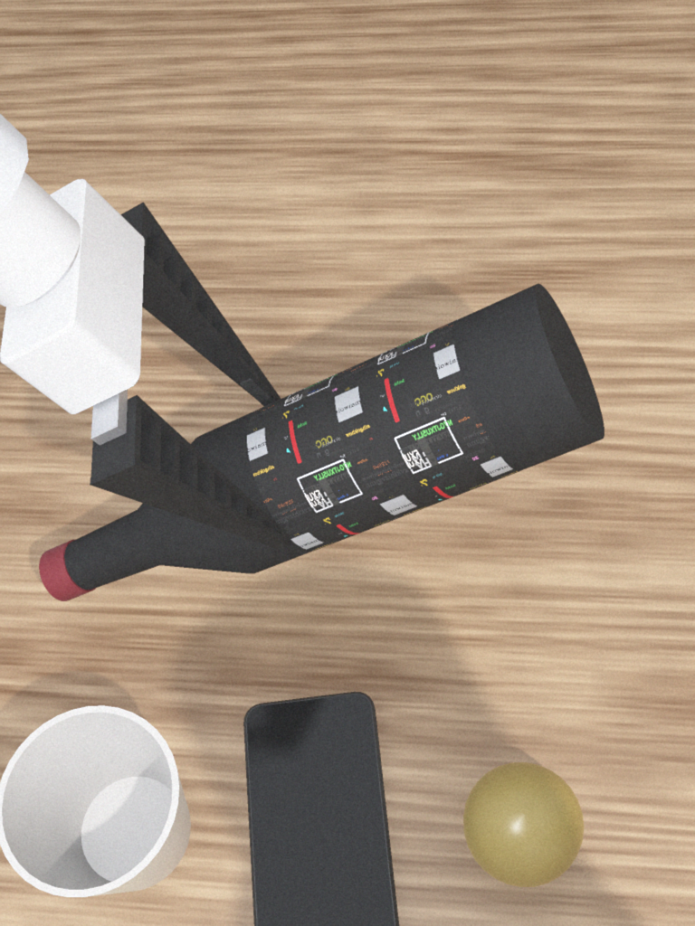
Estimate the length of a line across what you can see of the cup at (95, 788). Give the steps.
Actual span ≈ 8.4 cm
Endpoints: (95, 706), (95, 895)
Apparent span = 895 - 706 = 189 px
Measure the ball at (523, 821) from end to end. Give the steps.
Actual span ≈ 5.5 cm
Endpoints: (523, 762), (523, 886)
Apparent span = 886 - 762 = 124 px
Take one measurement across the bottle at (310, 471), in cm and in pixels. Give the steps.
Actual span ≈ 30.5 cm
Endpoints: (44, 586), (581, 356)
Apparent span = sqrt((581 - 44)^2 + (586 - 356)^2) = 584 px
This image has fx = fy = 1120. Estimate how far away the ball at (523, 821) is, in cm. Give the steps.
Depth = focal length * actual span / apparent span = 1120 * 5.5 / 124 = 49.7 cm
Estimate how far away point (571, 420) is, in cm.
47.8
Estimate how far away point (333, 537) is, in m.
0.54
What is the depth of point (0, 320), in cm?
74.4
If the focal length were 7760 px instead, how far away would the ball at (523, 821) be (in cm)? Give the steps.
Depth = focal length * actual span / apparent span = 7760 * 5.5 / 124 = 344.2 cm
